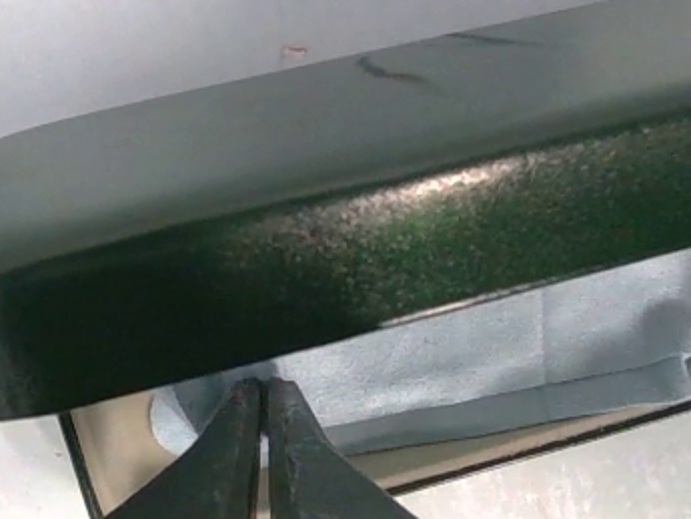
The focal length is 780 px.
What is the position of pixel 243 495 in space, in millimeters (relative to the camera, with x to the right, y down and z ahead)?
(-12, 27, 89)

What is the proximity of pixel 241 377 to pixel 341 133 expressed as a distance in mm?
86

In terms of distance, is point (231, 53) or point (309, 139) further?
point (231, 53)

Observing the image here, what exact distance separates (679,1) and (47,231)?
4.27 inches

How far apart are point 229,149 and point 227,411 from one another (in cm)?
5.6

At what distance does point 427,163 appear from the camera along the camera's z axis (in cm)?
6.9

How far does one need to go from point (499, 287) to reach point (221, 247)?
26 millimetres

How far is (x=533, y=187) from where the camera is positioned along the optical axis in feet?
0.234

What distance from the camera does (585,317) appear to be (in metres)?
0.168

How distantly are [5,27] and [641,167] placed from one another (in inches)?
4.06

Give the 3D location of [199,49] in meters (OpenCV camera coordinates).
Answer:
(-0.026, -0.037, 0.136)

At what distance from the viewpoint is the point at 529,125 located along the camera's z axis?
0.072 meters

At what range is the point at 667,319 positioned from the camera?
170 mm

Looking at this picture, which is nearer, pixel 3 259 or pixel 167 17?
pixel 3 259

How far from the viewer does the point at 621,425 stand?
7.05 inches

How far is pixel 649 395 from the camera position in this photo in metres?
0.167

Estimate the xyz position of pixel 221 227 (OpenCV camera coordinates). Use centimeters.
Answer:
(-1.0, -0.3, 6.4)

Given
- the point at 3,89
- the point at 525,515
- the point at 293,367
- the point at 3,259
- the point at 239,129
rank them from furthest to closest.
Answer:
the point at 525,515, the point at 293,367, the point at 3,89, the point at 239,129, the point at 3,259

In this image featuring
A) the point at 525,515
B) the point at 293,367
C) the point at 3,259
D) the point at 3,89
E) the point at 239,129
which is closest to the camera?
the point at 3,259

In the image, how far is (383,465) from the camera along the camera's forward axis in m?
0.160

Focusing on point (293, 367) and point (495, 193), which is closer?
point (495, 193)

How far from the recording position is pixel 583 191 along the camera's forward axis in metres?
0.073

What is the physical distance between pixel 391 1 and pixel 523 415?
86mm
